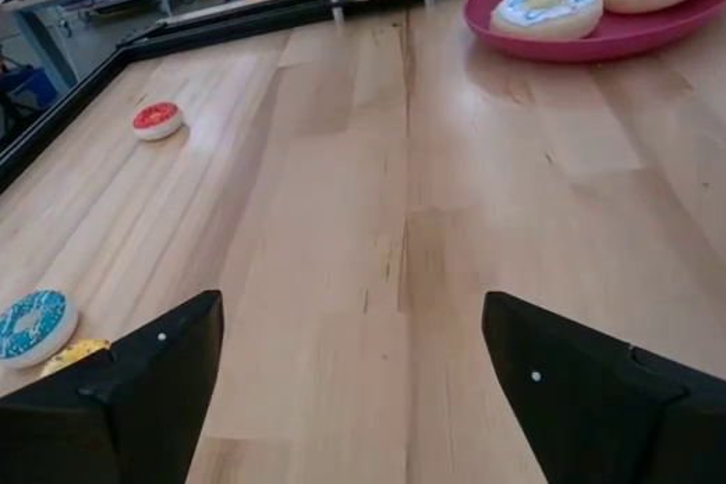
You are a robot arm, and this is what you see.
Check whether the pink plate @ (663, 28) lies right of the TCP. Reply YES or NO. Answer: YES
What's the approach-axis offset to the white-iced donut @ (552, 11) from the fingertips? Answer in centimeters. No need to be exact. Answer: 29
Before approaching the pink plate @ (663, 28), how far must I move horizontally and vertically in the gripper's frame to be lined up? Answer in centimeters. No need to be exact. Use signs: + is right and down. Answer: [23, -9]
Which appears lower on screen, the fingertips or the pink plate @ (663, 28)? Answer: the fingertips
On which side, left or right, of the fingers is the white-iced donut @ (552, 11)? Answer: right
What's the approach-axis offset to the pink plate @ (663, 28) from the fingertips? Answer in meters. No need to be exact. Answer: 0.24
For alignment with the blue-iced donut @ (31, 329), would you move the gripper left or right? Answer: left
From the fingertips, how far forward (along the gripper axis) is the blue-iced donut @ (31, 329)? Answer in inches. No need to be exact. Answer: 5
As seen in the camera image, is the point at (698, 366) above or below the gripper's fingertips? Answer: below
